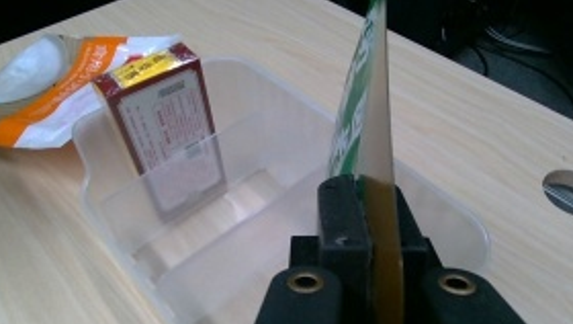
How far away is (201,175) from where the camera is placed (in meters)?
0.33

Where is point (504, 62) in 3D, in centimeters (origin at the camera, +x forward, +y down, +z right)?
(167.0, -38.1, 83.6)

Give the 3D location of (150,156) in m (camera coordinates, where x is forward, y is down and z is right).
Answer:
(0.299, -0.003, -0.089)

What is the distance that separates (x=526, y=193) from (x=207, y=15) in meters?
0.42

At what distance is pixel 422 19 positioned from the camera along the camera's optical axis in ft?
4.78

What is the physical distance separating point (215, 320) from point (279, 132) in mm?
143

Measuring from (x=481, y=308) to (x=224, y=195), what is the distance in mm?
307

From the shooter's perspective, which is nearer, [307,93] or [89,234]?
[89,234]

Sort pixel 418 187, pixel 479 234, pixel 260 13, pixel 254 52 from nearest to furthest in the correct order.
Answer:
pixel 479 234
pixel 418 187
pixel 254 52
pixel 260 13

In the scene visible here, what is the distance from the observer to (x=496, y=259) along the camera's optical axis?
12.10 inches

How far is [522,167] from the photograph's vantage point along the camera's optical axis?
1.202 feet

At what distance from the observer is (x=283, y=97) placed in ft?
1.04

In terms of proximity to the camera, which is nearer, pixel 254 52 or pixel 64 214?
pixel 64 214

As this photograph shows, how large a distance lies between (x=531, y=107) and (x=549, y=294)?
7.96 inches

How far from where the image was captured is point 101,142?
302mm

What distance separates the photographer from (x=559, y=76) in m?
1.59

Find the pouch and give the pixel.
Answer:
(373, 103)

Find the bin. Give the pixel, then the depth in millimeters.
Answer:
[111, 199], 291 millimeters

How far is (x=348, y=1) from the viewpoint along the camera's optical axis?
157.2cm
